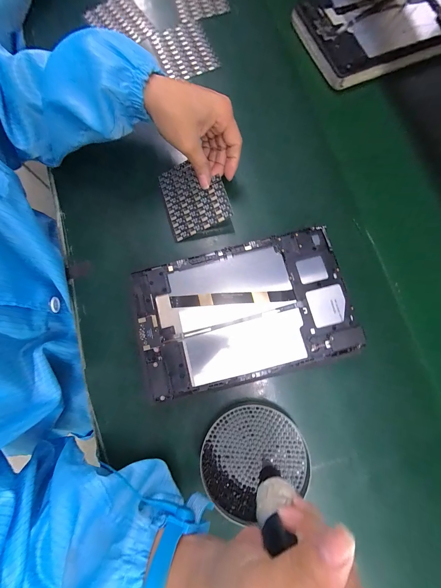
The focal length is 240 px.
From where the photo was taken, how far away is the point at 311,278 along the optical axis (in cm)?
28.4

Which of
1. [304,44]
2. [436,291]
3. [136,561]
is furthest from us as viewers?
[304,44]

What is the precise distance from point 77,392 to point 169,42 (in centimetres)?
55.6

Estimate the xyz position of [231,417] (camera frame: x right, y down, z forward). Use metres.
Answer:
(0.012, 0.141, 0.279)

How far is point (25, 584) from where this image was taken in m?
0.200

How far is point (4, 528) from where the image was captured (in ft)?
0.643

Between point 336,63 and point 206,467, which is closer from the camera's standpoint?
point 206,467

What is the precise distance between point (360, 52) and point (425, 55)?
0.124 m

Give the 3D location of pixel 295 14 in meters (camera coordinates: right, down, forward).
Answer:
(0.116, -0.431, 0.377)

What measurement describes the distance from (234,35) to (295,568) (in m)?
0.701

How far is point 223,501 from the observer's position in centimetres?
25.8

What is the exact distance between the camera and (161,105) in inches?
9.64

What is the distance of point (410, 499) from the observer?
0.265m

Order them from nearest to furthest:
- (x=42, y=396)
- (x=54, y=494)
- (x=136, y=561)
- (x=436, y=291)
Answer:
(x=136, y=561), (x=54, y=494), (x=42, y=396), (x=436, y=291)

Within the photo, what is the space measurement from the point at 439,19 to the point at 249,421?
25.82 inches

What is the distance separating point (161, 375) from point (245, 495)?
15.7 centimetres

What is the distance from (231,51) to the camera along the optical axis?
0.473 metres

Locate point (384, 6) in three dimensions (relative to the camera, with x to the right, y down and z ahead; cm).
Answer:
(25.0, -43.8, 37.2)

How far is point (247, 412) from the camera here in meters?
0.279

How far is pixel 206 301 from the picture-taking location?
0.934 feet

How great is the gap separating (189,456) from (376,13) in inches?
26.85

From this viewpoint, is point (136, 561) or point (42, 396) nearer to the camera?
point (136, 561)

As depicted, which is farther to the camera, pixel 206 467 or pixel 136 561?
pixel 206 467
